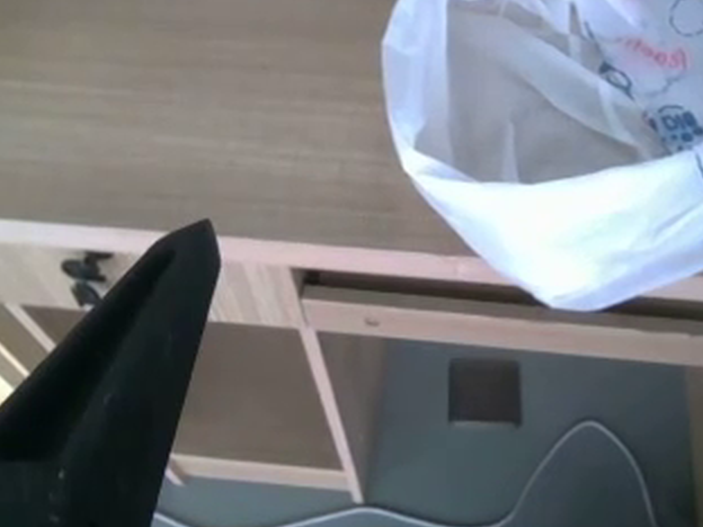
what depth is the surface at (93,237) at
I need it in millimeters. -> 524 millimeters
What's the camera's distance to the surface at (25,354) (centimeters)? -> 79.0 centimeters
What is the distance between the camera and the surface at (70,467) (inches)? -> 3.3 inches
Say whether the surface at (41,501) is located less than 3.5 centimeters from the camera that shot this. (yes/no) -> no
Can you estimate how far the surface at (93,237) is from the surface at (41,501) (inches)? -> 18.4 inches
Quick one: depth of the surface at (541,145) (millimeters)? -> 526 millimeters
